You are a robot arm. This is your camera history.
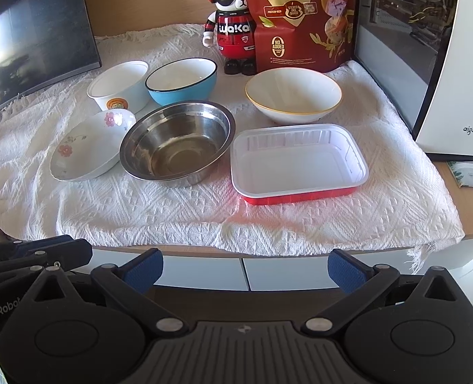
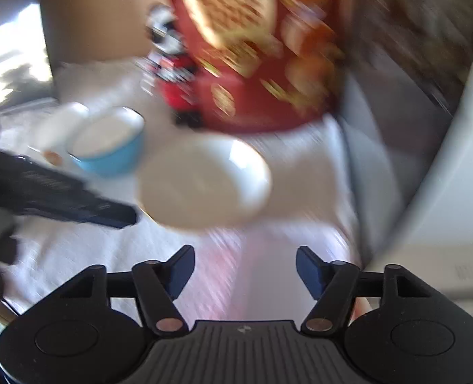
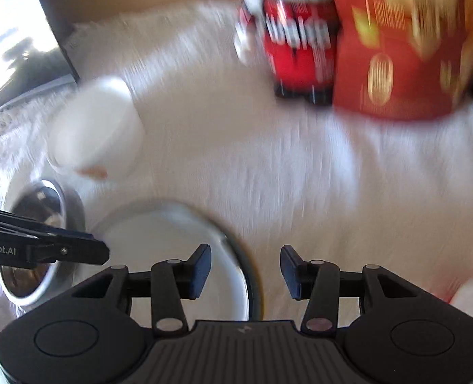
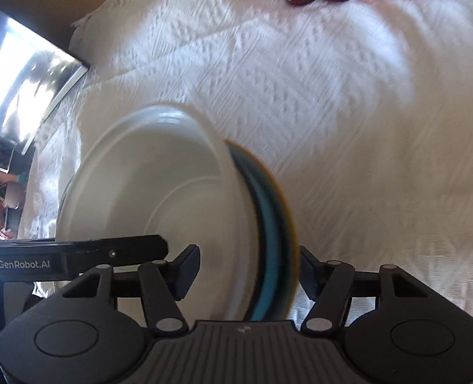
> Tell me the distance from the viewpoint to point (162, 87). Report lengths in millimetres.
around 318mm
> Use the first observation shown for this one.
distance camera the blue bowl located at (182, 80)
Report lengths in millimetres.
around 480mm
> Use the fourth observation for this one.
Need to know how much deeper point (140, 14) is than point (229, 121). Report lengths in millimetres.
around 65mm
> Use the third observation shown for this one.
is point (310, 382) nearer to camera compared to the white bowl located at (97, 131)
yes
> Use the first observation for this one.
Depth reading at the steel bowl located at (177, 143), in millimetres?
around 406mm
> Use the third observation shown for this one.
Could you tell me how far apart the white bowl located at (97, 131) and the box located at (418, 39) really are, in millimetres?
around 392mm
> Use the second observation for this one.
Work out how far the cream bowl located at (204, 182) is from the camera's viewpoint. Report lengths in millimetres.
around 371mm
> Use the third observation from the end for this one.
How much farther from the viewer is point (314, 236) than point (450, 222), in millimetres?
around 149mm
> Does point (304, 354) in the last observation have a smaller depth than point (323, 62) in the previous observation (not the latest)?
yes
